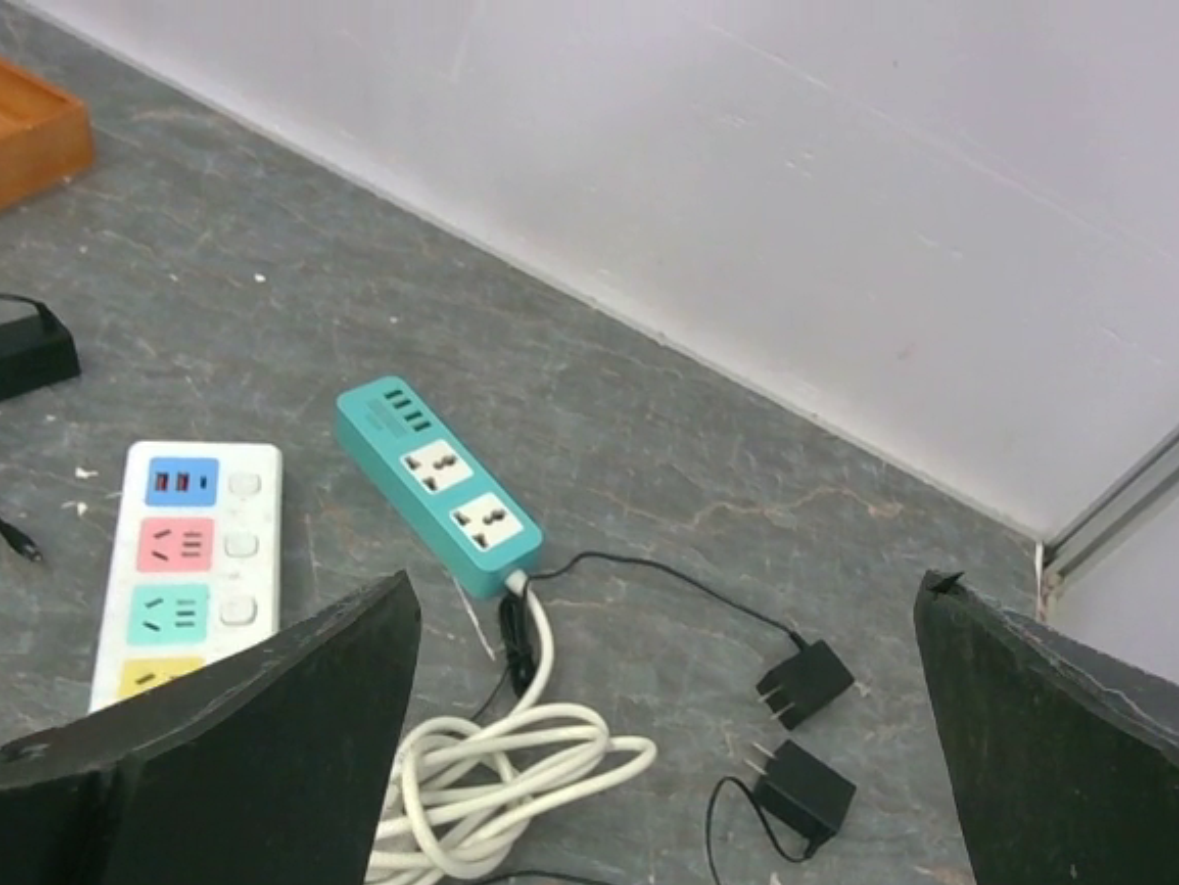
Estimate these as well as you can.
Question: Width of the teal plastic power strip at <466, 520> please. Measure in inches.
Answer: 2

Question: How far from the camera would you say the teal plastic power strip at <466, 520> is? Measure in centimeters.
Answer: 53

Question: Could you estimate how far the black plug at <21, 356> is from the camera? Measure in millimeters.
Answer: 497

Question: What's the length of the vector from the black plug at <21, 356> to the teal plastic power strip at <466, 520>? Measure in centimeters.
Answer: 27

